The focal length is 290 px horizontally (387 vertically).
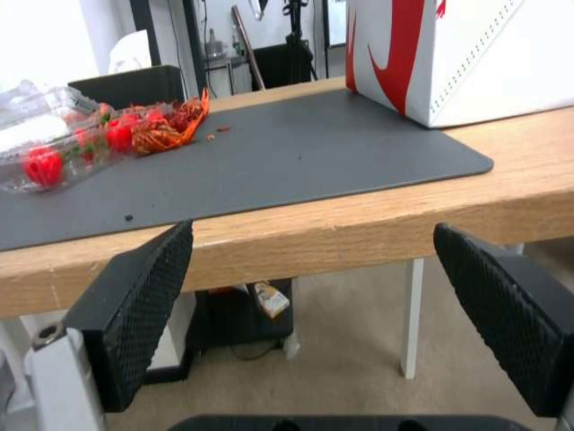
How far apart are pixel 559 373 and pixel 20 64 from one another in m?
1.063

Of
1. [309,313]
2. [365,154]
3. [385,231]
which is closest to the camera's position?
[385,231]

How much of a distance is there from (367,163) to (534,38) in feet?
0.533

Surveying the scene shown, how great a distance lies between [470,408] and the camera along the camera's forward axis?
878mm

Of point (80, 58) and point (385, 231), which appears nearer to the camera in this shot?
point (385, 231)

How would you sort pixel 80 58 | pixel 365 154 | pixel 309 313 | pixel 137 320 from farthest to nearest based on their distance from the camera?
pixel 309 313 > pixel 80 58 > pixel 365 154 > pixel 137 320

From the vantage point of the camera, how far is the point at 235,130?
35.9 centimetres

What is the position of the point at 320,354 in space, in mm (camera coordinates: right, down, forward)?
(119, 392, 1089)

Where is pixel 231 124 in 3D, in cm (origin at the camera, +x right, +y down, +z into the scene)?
(-8.1, -9.6, 40.2)

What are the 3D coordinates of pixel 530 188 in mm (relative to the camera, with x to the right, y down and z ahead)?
(121, -10, 144)

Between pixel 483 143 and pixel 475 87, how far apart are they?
0.166 feet

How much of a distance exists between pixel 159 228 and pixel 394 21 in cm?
24.6

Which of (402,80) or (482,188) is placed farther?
(402,80)

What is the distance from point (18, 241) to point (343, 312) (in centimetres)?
116.3

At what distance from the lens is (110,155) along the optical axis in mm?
314

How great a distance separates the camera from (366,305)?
1.252 meters

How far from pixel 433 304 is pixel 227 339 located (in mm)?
851

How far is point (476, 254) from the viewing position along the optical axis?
9.7cm

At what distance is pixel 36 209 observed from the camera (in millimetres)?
233

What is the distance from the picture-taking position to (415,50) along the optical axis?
24.4cm

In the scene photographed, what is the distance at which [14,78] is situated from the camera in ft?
2.461

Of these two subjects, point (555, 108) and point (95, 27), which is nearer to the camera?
point (555, 108)

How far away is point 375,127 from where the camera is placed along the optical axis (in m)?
0.274
